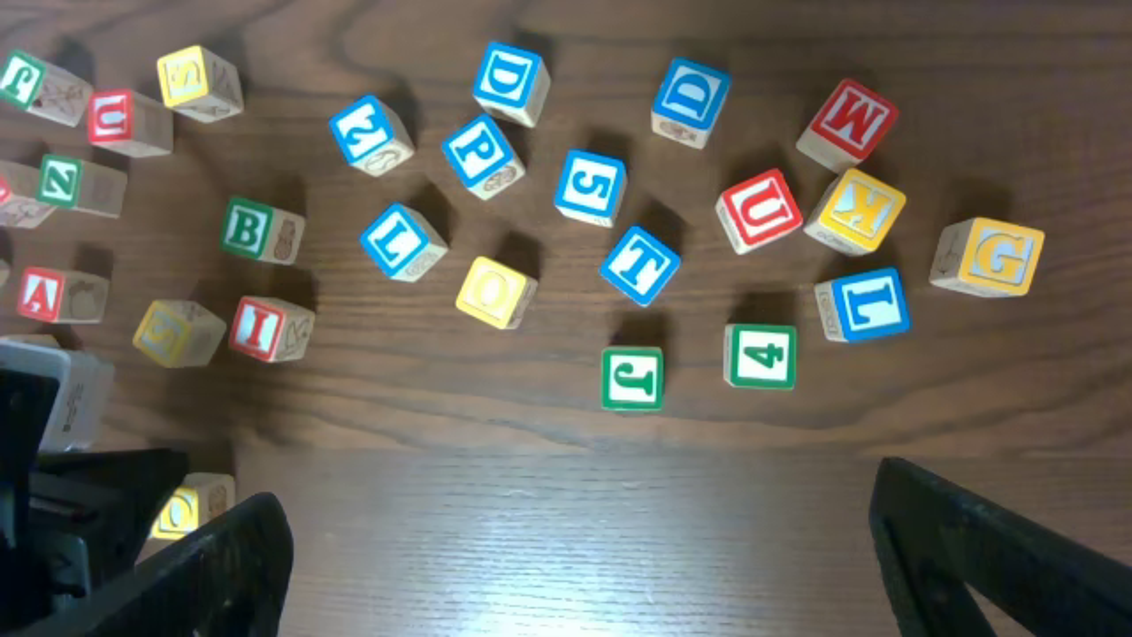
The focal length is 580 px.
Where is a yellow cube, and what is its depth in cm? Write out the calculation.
Location: (862, 202)
Edges: (825, 196), (886, 231)
Span in the image = √((886 − 825)² + (231 − 196)²) = 70 px
Actual span ≈ 3.3 cm
Depth = focal length × actual span / span in the image = 580 × 3.3 / 70 = 27.3 cm
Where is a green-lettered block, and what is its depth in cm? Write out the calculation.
Location: (630, 363)
Edges: (632, 347), (632, 411)
Span in the image = 411 − 347 = 64 px
Actual span ≈ 3.2 cm
Depth = focal length × actual span / span in the image = 580 × 3.2 / 64 = 29.0 cm
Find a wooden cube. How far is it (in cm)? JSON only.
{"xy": [202, 94], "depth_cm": 32.6}
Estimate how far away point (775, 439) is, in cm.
30.3
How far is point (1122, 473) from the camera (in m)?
0.277
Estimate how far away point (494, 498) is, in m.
0.327
